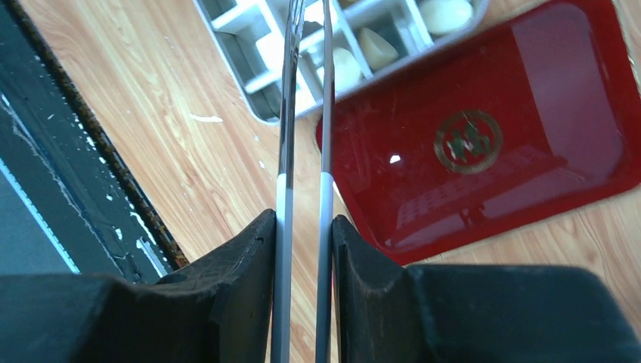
[request] To get to the gold emblem in this view, which way must the tray at column 246, row 22 slide, left or right?
[1] left
[2] right
[reply] 2
[request] In image coordinates, must the tray at column 246, row 22 move up or down to reach the gold emblem?
[1] down
[2] up
[reply] 1
[request] If the camera-carrying gripper advances 10 cm, do the fingertips travel past the point even with the tray at column 246, row 22?
[1] No
[2] Yes
[reply] 1
